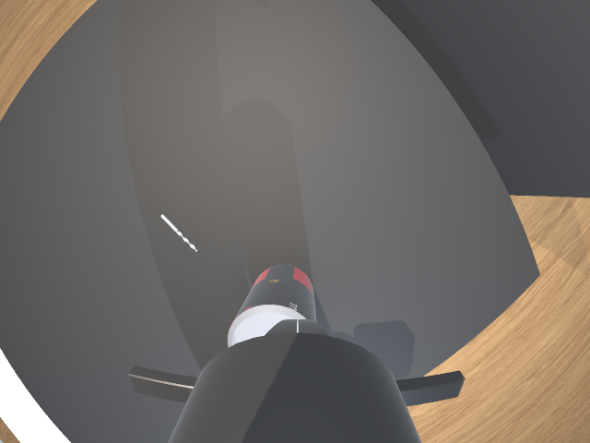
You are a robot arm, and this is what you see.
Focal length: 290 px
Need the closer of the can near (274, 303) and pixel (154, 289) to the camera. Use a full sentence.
Of the can near (274, 303) and pixel (154, 289), nearest the camera position is the can near (274, 303).

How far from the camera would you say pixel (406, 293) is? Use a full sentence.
The image puts pixel (406, 293) at a depth of 30.3 centimeters.

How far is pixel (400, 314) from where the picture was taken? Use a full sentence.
From the viewpoint of this photo, pixel (400, 314) is 30.6 centimeters away.

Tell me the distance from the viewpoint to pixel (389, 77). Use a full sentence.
The image puts pixel (389, 77) at a depth of 28.2 centimeters.

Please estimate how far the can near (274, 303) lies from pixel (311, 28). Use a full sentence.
The segment joining the can near (274, 303) and pixel (311, 28) has a length of 29.6 centimeters.

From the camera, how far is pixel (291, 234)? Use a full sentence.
Pixel (291, 234) is at a depth of 30.2 centimeters.

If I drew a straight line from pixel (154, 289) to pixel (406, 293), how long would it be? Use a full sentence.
The estimated distance from pixel (406, 293) to pixel (154, 289) is 30.0 centimeters.

